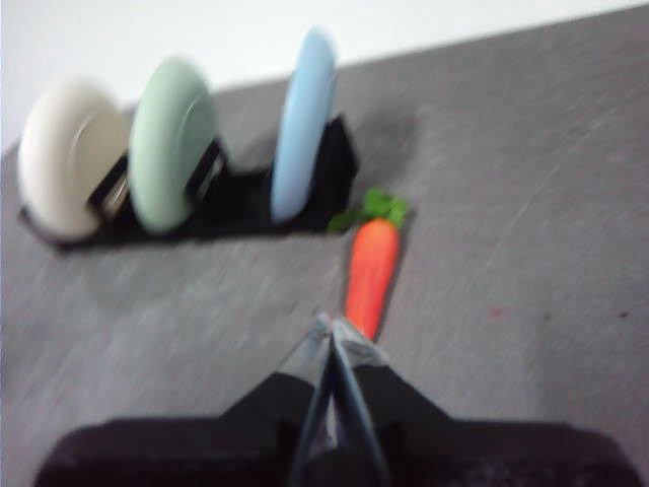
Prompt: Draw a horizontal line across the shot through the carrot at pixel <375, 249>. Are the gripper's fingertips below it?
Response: Yes.

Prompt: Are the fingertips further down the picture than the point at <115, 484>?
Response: No.

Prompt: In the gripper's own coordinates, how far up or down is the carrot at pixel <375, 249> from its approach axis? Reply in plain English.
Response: In gripper coordinates, the vertical correction needed to align with the carrot at pixel <375, 249> is 0.083 m down.

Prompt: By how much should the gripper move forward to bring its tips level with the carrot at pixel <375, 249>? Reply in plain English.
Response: The fingertips would come level with the carrot at pixel <375, 249> after a forward move of 0.268 m.

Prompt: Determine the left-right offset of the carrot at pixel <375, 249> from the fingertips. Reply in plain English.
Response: Measured sideways from the fingers, the position of the carrot at pixel <375, 249> is 0.040 m to the right.

